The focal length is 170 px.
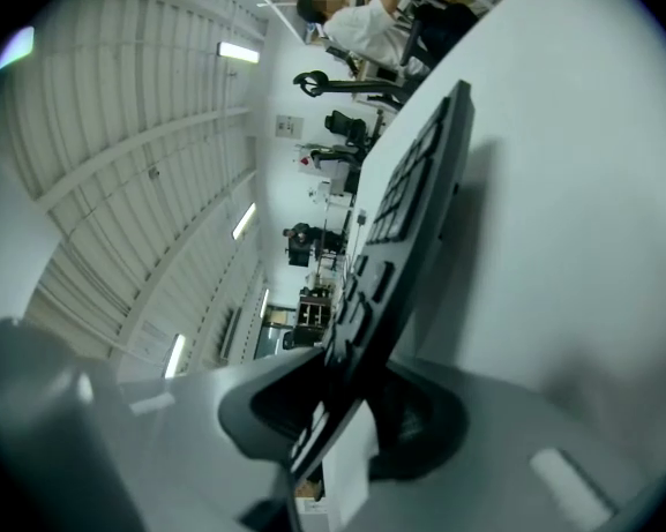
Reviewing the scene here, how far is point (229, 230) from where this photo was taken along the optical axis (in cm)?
367.6

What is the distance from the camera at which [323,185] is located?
3.432 metres

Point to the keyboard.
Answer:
(411,209)

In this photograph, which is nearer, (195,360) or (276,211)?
(195,360)

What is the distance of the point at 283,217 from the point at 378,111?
137.55 inches

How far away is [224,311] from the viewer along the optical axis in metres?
3.849

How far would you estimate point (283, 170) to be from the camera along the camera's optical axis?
12.449 feet

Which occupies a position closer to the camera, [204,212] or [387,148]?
[387,148]

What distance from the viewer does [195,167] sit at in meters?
2.100

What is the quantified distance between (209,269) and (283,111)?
346.3 cm

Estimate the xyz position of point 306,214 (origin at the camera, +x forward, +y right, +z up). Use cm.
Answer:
(465.3, -73.2, 141.9)

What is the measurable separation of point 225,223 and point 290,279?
3243mm

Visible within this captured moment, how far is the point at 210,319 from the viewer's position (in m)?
3.071

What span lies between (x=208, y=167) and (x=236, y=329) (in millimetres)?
3511

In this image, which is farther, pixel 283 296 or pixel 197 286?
pixel 283 296

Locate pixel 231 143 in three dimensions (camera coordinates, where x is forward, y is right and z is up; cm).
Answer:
(281.2, -204.4, 241.7)

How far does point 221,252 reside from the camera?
3.478 meters

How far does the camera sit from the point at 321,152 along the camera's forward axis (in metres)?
2.419
